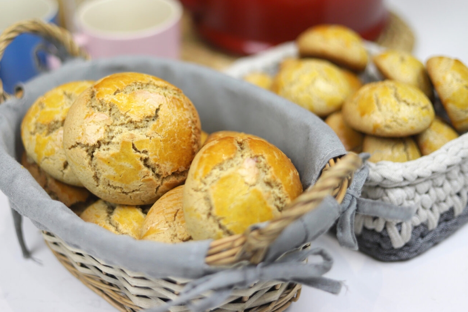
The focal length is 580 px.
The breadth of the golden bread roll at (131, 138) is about 7.2 cm.
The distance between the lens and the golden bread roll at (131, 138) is 30.5 cm.
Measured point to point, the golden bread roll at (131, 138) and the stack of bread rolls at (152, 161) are 1.7 cm apart.
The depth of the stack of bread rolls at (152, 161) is 30.9 cm.
